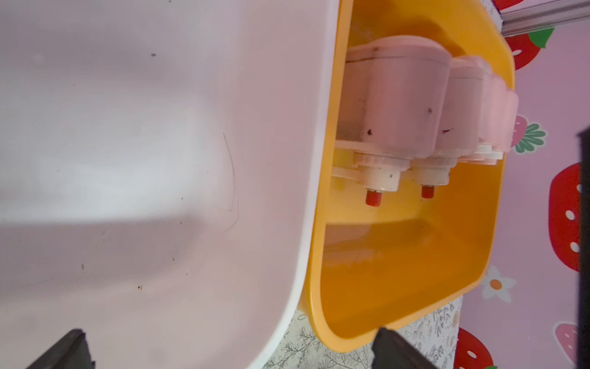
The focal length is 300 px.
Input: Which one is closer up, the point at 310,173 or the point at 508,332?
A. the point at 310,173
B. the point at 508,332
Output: A
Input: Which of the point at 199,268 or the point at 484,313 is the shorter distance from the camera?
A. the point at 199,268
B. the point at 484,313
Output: A
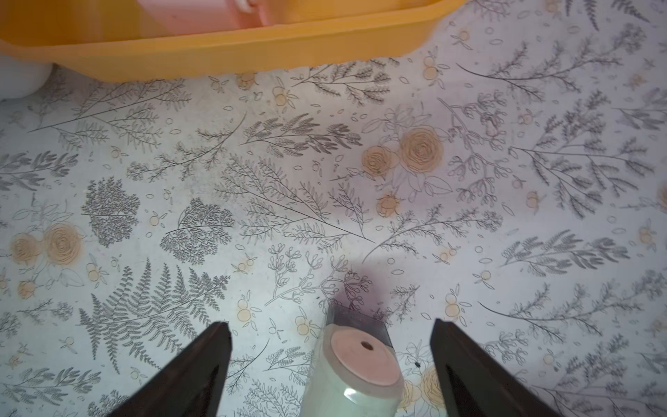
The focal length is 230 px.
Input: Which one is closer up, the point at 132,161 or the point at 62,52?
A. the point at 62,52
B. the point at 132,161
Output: A
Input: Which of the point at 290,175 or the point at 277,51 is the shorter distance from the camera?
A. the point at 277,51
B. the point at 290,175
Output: A
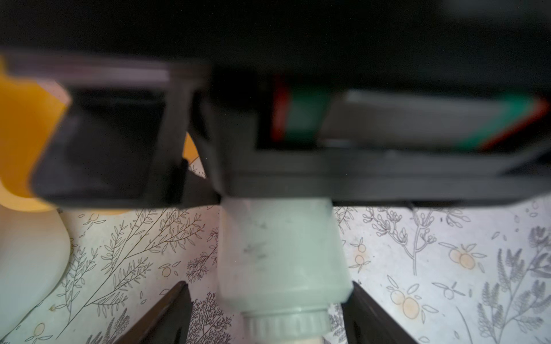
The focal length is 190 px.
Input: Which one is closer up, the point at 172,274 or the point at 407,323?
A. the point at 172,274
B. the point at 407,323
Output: B
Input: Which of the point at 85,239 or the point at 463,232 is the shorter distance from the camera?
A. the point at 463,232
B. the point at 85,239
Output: A
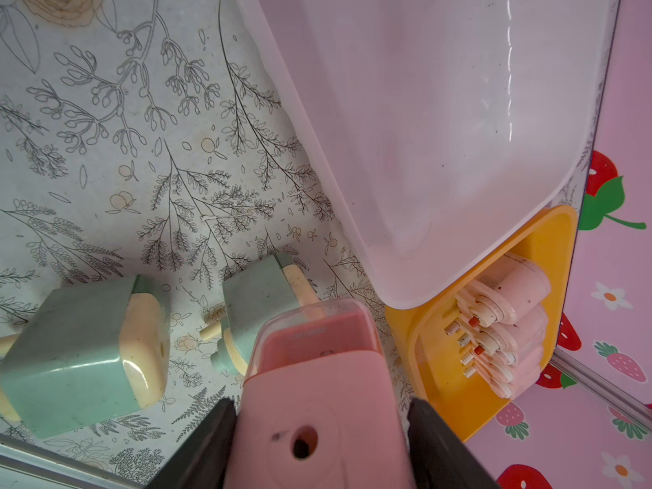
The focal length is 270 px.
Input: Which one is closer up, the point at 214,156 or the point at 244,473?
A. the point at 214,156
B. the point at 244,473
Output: B
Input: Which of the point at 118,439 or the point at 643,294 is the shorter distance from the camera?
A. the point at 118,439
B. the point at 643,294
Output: A
